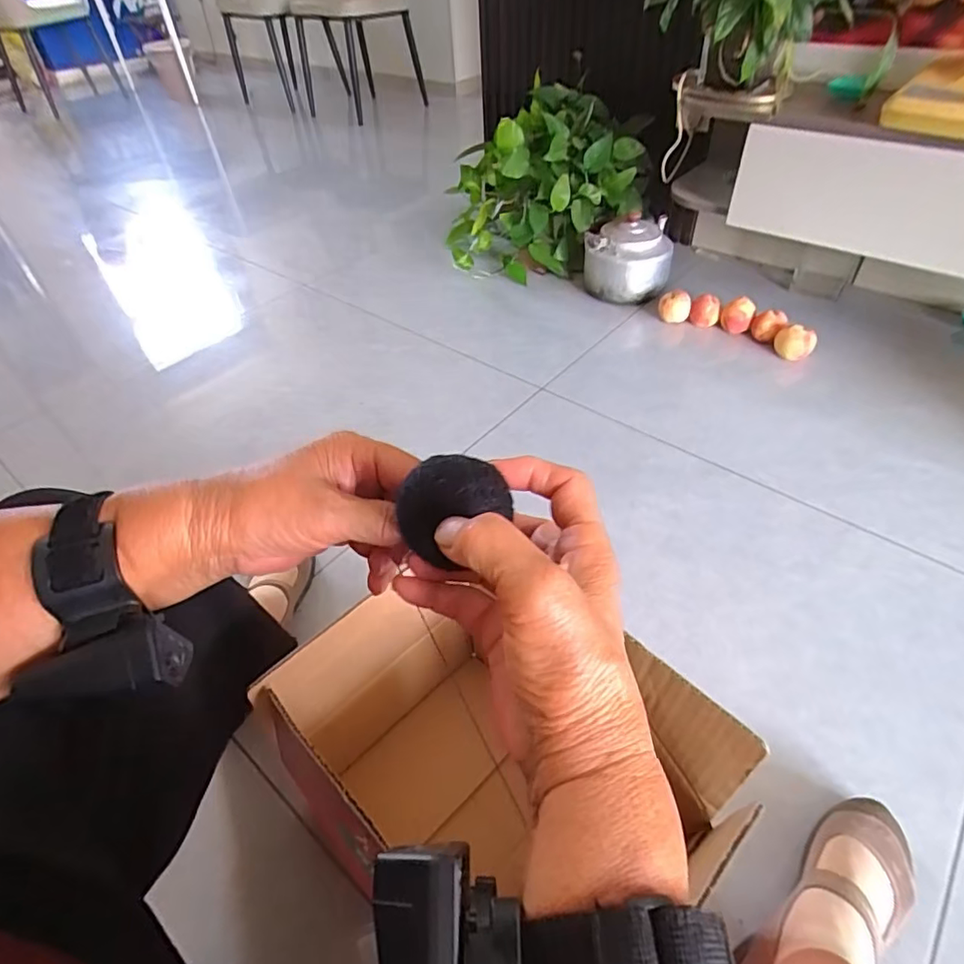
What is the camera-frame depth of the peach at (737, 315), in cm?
124.7
